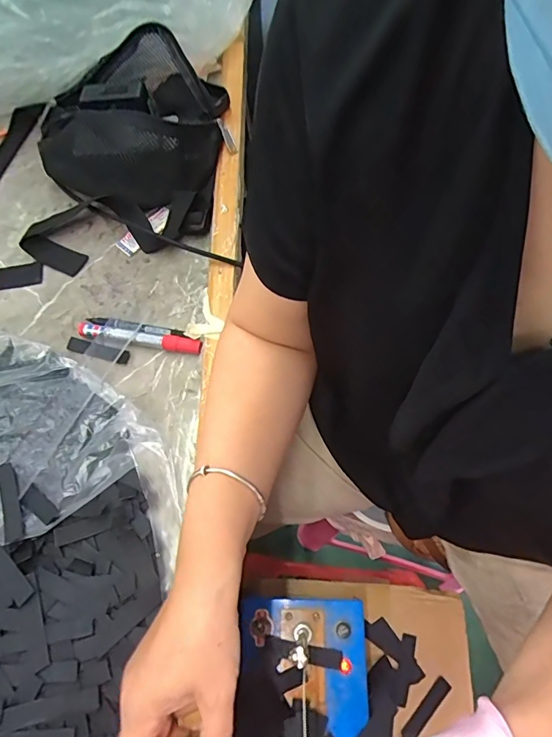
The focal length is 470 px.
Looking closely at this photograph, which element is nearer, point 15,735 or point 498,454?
point 498,454

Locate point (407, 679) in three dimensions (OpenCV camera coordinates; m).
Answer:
(0.146, 0.345, 0.516)

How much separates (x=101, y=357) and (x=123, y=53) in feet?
1.266

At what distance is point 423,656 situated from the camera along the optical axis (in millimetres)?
523

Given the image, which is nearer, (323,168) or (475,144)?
(475,144)

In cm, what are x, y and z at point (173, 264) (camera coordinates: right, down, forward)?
(-11.8, -11.9, 53.3)

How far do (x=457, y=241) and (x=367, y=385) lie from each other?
13.8 centimetres

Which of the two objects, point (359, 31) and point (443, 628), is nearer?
point (359, 31)

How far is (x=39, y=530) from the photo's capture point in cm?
40.4

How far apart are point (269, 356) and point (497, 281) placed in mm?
190

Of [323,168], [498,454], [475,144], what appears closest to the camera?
[475,144]

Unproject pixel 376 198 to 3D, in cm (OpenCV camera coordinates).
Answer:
(4.9, -8.3, 22.5)

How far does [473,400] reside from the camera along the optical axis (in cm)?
25.2

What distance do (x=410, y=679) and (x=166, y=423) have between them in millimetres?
391

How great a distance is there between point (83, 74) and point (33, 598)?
23.86 inches

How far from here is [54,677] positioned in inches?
14.18

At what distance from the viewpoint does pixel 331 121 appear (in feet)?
0.689

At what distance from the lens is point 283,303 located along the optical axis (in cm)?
33.3

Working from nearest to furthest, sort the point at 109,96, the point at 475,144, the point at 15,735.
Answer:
the point at 475,144 → the point at 15,735 → the point at 109,96

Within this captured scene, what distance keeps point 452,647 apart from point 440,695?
0.049 metres

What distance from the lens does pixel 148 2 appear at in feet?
1.902

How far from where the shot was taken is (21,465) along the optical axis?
435 millimetres

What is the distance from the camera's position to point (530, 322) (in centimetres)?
23.3
